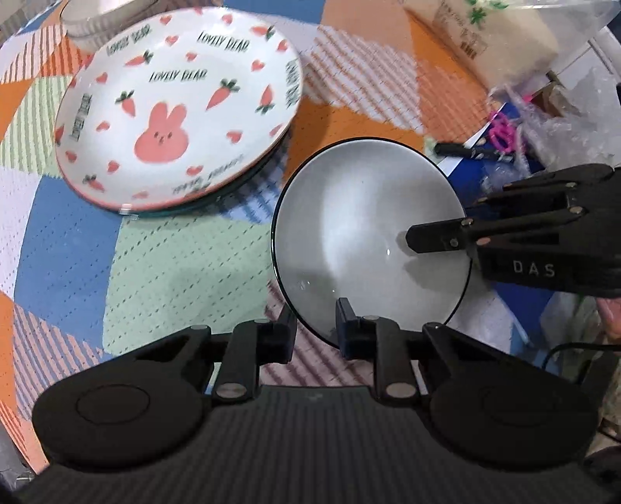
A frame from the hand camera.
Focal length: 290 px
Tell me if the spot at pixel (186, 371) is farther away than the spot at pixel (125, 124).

No

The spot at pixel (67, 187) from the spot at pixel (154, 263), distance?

About 11.8 cm, straight-line.

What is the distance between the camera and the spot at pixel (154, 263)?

18.7 cm from the camera.

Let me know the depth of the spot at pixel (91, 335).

It's 16.6 cm away.

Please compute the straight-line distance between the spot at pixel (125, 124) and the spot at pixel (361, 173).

Roughly 18.3 cm.

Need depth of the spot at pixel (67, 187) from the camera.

I'd say 18.2 cm.

